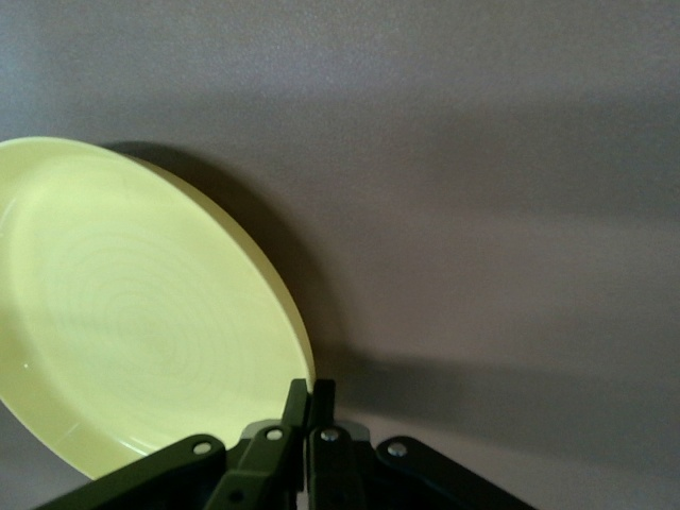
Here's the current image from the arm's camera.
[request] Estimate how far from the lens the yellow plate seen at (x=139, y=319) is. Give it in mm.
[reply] 181 millimetres
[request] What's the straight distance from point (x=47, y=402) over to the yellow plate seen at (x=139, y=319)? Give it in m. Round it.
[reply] 0.08 metres
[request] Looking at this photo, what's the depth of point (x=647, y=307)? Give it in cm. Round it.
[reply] 12 centimetres
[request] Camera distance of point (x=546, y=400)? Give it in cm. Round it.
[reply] 14 centimetres
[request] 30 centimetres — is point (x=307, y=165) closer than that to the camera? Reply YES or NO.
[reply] YES
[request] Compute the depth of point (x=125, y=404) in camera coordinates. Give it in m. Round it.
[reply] 0.21 metres
